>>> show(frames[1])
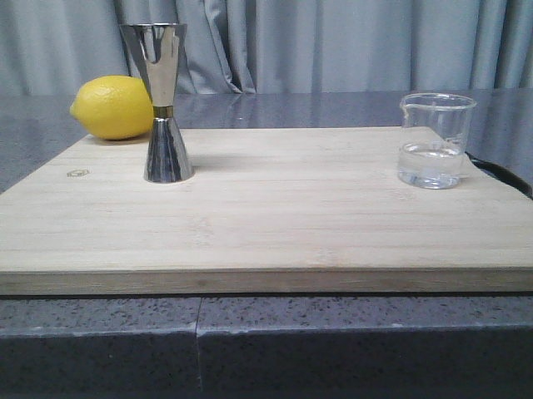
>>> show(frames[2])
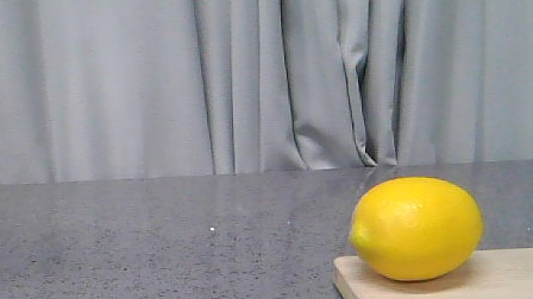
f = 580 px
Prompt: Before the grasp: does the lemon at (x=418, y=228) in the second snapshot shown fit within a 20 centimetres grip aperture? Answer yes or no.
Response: yes

